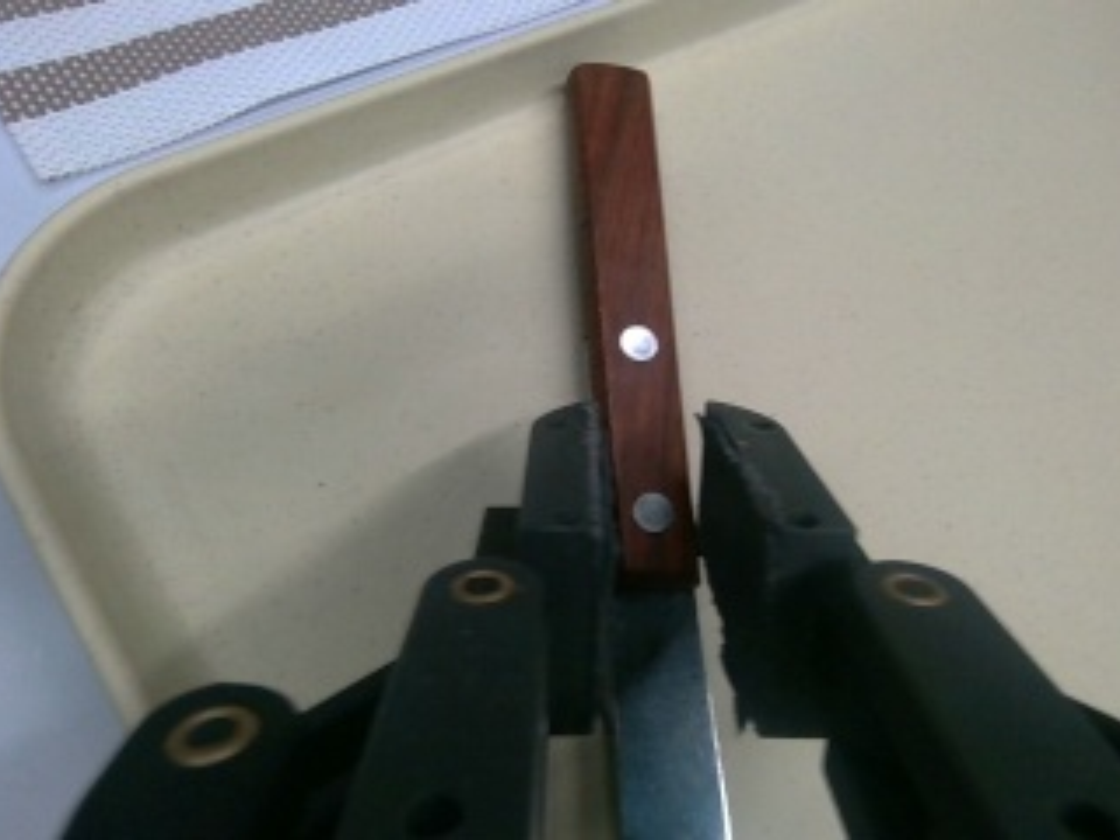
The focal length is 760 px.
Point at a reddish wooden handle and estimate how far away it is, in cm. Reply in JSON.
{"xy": [624, 299], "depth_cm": 10.7}
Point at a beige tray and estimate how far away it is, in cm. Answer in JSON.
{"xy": [36, 351], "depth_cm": 10.3}
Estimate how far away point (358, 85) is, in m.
0.15
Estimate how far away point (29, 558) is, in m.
0.10
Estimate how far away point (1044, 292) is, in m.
0.15
